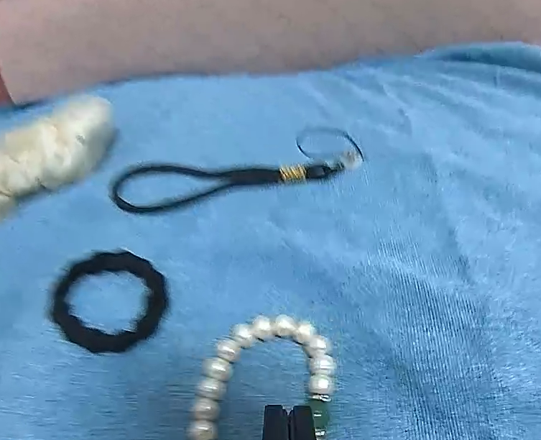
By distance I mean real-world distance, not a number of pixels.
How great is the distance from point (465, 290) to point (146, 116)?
27.5 centimetres

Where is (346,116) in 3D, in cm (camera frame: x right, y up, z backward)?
(5.2, 7.3, -30.1)

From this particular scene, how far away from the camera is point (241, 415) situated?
154 millimetres

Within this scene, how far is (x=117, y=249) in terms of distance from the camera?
0.732 feet

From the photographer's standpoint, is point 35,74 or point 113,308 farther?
point 35,74

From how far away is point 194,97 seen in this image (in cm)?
36.7

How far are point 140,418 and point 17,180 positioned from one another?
0.191m

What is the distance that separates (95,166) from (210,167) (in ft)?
0.273

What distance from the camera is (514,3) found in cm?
35.1

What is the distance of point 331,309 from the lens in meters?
0.181

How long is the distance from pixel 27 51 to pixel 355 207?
1.377 feet

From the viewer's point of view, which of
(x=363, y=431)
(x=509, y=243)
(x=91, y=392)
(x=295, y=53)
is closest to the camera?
(x=363, y=431)

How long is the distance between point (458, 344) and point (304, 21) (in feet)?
1.119

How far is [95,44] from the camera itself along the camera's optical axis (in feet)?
1.372

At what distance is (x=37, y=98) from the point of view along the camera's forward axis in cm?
45.3

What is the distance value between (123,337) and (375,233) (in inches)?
4.99

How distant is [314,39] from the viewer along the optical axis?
0.403m

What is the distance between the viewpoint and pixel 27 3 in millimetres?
398

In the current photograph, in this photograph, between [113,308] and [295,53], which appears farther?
[295,53]

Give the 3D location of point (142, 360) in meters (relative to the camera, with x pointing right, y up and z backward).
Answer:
(-0.055, -0.058, -0.175)

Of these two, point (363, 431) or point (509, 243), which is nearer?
point (363, 431)

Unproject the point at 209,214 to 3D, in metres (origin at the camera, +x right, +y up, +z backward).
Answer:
(-0.033, 0.003, -0.237)

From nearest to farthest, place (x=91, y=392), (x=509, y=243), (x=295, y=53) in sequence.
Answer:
1. (x=91, y=392)
2. (x=509, y=243)
3. (x=295, y=53)
